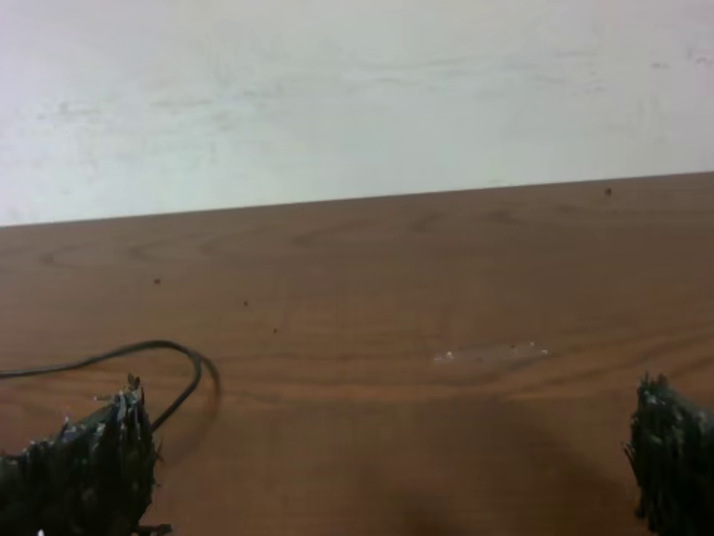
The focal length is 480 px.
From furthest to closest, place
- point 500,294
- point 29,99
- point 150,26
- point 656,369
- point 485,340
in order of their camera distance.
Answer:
point 29,99 → point 150,26 → point 500,294 → point 485,340 → point 656,369

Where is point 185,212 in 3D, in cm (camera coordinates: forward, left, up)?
(64.7, 22.5, 7.3)

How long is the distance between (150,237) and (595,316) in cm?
50.0

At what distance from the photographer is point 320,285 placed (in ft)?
1.485

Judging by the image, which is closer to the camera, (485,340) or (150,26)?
(485,340)

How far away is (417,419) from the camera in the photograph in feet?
1.002

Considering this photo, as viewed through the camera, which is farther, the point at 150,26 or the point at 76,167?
the point at 76,167

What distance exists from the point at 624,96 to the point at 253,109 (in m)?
0.424

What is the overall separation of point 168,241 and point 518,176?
42.6cm

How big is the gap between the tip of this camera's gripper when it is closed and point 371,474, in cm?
20.1

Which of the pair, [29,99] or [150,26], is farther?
[29,99]

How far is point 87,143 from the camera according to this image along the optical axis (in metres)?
0.610

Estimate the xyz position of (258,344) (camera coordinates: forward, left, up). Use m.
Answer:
(0.393, 0.079, -0.062)

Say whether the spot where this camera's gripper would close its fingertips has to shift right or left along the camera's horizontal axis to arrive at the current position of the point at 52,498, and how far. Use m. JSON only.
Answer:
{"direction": "left", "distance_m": 0.050}

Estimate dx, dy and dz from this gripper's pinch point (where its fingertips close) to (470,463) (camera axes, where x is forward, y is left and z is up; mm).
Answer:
(178, -60, -77)

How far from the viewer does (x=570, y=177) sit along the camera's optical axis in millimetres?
573

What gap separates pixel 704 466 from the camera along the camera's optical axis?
0.069 meters

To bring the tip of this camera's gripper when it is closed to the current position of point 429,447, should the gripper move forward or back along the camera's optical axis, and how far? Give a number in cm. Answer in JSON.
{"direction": "forward", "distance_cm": 19.1}

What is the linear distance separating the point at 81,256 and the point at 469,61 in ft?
1.638

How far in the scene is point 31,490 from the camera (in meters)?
0.071

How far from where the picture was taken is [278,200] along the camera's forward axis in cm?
62.5

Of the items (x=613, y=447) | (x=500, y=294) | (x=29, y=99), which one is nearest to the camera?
(x=613, y=447)

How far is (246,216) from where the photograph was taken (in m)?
0.611

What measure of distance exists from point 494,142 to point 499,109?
1.48 inches

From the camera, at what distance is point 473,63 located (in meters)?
0.522

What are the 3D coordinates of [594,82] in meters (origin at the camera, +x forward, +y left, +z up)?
(0.521, -0.265, 0.206)

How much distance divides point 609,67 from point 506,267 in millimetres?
272
